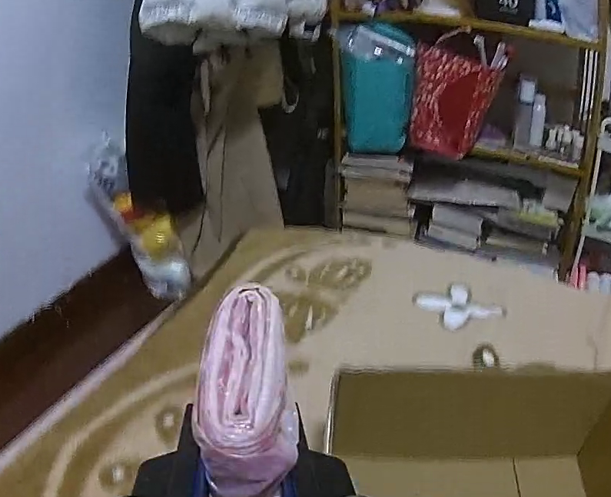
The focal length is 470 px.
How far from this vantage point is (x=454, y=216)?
1263 mm

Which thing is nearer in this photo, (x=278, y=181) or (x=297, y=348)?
(x=297, y=348)

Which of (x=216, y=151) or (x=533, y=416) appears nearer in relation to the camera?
(x=533, y=416)

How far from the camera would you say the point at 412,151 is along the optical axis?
1.237m

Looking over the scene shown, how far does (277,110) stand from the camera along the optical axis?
1262 mm

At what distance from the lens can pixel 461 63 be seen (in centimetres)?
99.1

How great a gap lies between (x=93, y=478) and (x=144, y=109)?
0.923 m

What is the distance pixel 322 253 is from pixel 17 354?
0.896 metres

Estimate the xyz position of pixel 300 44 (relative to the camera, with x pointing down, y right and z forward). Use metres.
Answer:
(-0.589, 0.001, 1.281)

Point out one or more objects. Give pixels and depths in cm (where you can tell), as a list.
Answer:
- cardboard box [478, 470]: 35.4 cm
- pink wrapped pack [244, 385]

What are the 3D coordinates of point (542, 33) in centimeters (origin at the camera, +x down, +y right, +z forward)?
(-52.3, 58.2, 95.9)

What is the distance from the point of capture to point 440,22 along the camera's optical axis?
1.041m

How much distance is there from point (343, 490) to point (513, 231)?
1.297 metres

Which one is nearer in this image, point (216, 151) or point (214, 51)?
point (214, 51)

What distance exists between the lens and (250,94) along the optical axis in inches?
46.14

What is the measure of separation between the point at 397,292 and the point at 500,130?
2.783ft

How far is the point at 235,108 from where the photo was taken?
3.836ft

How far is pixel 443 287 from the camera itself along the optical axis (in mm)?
602
